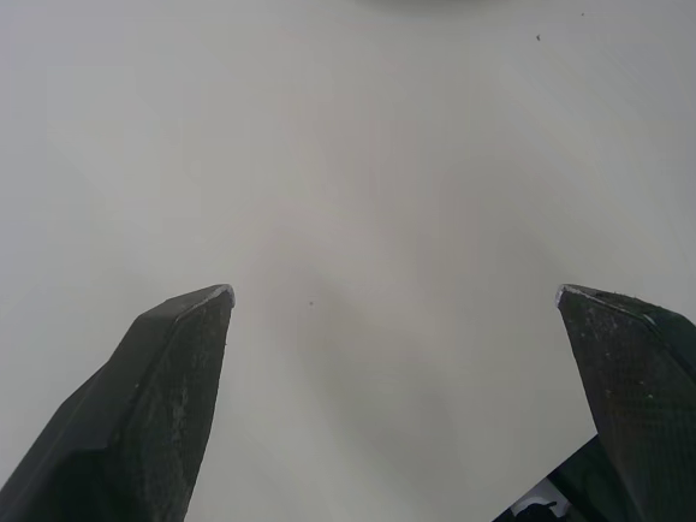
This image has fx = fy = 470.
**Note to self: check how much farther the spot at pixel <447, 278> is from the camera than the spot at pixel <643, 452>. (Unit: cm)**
The spot at pixel <447, 278> is 9.9 centimetres farther back.

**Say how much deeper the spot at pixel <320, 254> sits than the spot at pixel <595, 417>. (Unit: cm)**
Roughly 8.6 centimetres farther from the camera.

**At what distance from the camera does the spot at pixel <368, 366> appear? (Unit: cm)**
16.8 centimetres from the camera.

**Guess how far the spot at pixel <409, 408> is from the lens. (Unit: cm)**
About 16.6 centimetres from the camera.

